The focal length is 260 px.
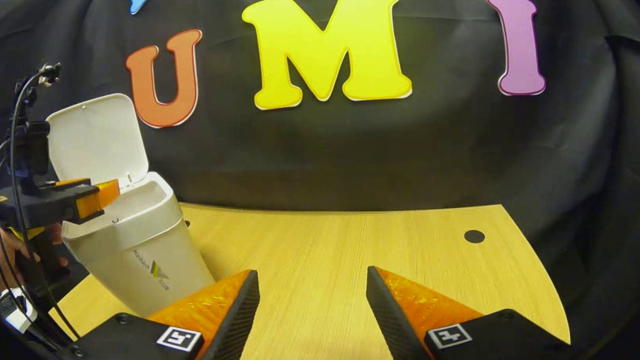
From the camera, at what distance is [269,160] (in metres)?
0.623

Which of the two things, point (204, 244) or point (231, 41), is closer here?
point (231, 41)

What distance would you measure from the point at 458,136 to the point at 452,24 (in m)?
0.292

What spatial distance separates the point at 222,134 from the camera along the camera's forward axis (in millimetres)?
608

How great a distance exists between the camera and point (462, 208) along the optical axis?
2.125ft

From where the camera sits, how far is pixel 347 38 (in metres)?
0.444

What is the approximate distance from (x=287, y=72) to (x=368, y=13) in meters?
0.235

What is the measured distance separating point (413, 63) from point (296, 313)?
59.9 cm

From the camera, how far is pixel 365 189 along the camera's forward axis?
0.631 metres

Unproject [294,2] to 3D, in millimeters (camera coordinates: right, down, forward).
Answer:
(-55, -447, 429)

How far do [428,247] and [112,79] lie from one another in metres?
1.123

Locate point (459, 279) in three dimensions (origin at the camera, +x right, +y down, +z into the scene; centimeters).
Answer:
(28.6, 23.5, 42.3)

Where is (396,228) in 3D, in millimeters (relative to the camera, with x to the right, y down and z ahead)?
(197, 141, 615)

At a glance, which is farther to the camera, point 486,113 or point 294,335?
point 486,113

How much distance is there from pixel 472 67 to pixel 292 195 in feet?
1.891

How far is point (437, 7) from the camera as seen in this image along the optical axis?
1.232 feet

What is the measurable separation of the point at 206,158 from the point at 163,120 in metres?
0.193

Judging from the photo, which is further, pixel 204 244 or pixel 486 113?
pixel 204 244

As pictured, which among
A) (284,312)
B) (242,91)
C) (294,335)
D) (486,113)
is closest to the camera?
(294,335)

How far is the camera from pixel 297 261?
0.536 meters

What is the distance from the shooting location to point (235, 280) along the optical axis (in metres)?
0.131

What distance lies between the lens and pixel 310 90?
1.689ft

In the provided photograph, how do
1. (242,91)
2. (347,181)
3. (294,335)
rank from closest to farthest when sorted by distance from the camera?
(294,335), (242,91), (347,181)
